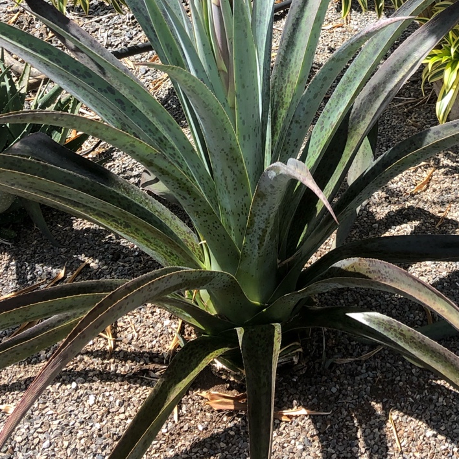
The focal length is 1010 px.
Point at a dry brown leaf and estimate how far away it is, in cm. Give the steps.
Location: (295, 413)
Edge pixels: (274, 415), (329, 412)
Size in the image = √((329 − 274)² + (415 − 412)²) = 55 px
Real size ≈ 13.4 cm
Distance from the camera = focal length × real size ÷ size in the image = 1010 × 13.4 ÷ 55 = 246.1 cm
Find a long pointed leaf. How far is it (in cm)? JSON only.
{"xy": [428, 150], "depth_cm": 232.0}
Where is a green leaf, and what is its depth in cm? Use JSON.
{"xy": [267, 6], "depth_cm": 248.5}
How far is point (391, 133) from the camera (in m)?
3.434
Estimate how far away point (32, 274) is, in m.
2.954
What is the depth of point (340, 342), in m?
2.629
